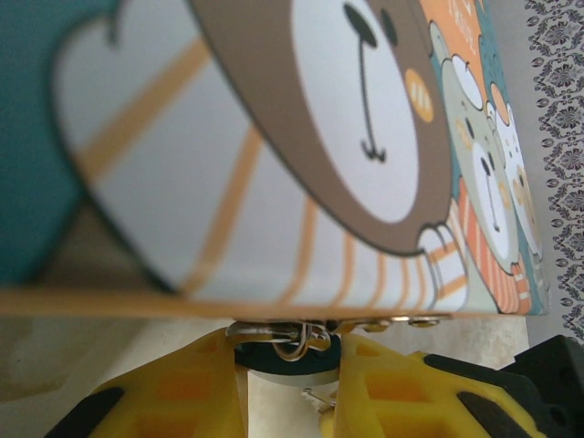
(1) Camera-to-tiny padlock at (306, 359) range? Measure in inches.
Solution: 3.3 inches
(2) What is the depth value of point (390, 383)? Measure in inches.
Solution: 2.8 inches
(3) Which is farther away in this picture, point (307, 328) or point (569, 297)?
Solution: point (569, 297)
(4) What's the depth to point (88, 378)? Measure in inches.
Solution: 3.6 inches
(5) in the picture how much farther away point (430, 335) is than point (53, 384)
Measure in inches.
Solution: 6.6 inches
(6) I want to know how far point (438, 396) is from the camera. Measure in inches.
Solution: 2.4 inches
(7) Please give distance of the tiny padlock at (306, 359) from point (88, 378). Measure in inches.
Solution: 2.2 inches
